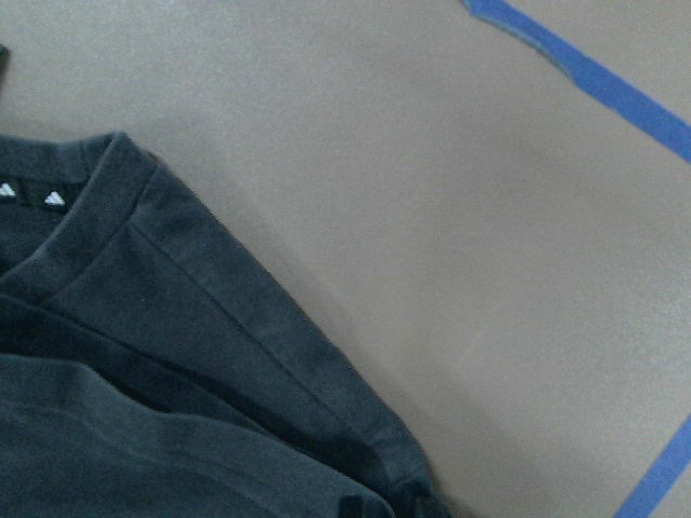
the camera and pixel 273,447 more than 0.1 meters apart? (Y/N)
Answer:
Y
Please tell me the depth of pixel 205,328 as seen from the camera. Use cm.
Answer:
17 centimeters, roughly.
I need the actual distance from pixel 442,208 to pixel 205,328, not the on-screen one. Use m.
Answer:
About 0.09 meters.
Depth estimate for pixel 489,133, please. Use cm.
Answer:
It's roughly 17 centimeters from the lens.
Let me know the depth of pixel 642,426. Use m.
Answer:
The camera is 0.17 meters from pixel 642,426.
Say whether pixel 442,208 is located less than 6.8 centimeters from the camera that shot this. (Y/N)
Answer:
N
